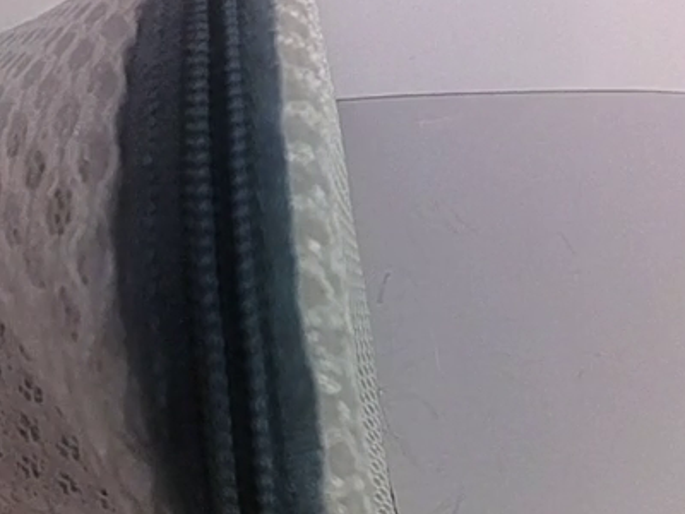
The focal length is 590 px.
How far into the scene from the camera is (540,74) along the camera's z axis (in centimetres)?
82.0

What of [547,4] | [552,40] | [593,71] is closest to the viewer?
[547,4]

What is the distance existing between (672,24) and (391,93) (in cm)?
43.8

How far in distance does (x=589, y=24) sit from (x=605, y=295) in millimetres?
369

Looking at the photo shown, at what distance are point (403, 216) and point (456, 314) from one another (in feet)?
0.536

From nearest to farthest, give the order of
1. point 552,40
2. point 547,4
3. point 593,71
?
point 547,4 → point 552,40 → point 593,71

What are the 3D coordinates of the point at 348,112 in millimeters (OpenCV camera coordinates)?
(9, -232, 922)

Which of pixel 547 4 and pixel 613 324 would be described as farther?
pixel 613 324

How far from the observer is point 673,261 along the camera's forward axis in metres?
0.736

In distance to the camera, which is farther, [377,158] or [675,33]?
[377,158]

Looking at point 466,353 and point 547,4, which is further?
point 466,353

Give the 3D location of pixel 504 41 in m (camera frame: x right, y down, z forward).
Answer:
(0.219, -0.298, 0.749)

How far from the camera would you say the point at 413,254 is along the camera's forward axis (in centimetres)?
82.7

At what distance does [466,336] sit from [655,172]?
37.8cm

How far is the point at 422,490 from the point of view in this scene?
0.730 m

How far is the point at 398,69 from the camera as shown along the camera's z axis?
83.2 centimetres

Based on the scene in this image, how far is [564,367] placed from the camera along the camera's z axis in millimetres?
734

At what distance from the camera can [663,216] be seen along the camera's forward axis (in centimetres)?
75.7

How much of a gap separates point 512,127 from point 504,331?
312mm

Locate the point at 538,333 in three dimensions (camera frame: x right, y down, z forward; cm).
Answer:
(26.4, 10.1, 75.5)

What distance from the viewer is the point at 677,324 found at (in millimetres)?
710

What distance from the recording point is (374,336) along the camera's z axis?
805 millimetres

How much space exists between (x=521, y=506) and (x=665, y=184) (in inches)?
19.89
